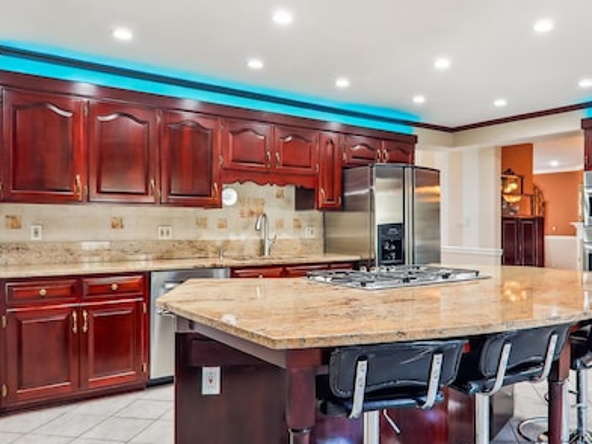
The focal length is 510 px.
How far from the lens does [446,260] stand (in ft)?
22.1

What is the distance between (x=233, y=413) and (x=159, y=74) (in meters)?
2.93

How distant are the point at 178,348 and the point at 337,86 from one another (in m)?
2.99

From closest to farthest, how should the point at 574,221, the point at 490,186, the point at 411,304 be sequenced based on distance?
1. the point at 411,304
2. the point at 490,186
3. the point at 574,221

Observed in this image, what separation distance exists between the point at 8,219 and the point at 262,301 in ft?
9.00

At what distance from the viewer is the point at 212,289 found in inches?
102

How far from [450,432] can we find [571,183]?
34.7ft

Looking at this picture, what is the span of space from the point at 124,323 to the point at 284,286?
1602mm

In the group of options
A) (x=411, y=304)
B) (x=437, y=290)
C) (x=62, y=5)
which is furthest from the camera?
(x=62, y=5)

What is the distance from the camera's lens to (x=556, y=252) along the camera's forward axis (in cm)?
1084

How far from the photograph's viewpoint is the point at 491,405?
2.79m

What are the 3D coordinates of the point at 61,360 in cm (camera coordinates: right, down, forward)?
(-154, 92, 357)

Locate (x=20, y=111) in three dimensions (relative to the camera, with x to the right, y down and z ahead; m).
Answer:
(-1.86, -0.76, 3.73)

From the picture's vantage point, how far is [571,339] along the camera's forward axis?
92.9 inches

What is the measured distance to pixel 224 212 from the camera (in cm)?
493

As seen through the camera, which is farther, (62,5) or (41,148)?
(41,148)

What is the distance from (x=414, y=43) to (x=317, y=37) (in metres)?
0.64

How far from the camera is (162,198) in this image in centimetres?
424

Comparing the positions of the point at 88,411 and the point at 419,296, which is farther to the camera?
the point at 88,411

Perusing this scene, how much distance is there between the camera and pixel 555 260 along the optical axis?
10.9 meters

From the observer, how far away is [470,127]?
5858 millimetres

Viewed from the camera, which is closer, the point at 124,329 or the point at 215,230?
the point at 124,329

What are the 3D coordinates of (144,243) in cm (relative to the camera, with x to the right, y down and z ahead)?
(-128, 19, 455)
